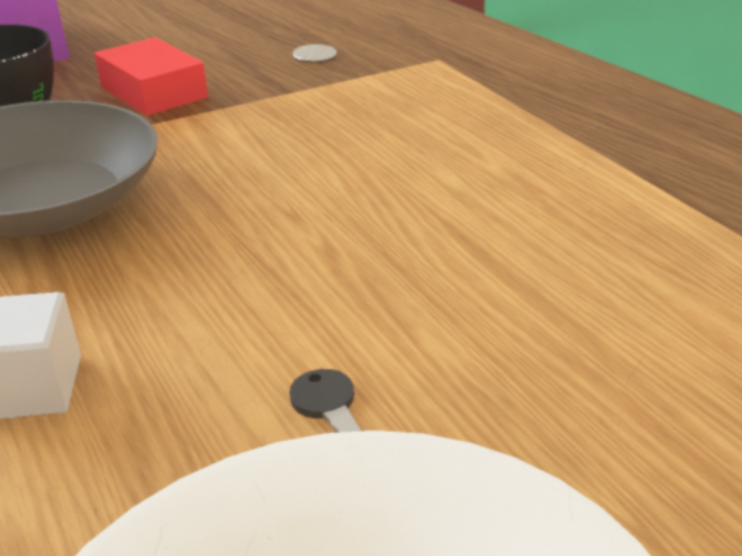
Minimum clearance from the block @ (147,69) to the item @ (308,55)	0.060 m
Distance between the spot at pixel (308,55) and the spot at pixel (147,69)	0.091 m
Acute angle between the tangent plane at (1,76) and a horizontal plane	86°
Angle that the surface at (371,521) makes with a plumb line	61°
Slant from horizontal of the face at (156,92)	90°
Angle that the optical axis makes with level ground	35°
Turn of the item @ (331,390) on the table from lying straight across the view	49°
